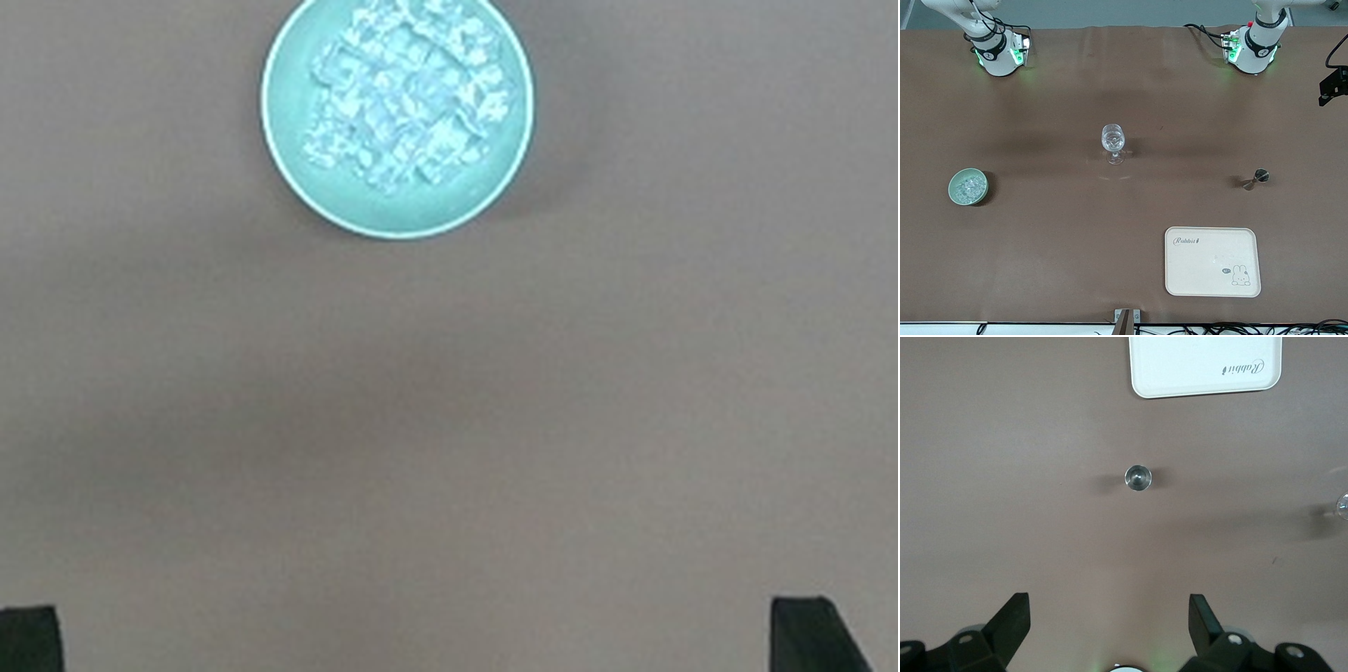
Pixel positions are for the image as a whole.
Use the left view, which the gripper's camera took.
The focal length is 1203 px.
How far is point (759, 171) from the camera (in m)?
0.64
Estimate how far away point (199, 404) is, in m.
0.67
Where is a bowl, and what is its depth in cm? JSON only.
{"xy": [277, 107], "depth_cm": 60.0}
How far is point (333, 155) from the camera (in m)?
0.62
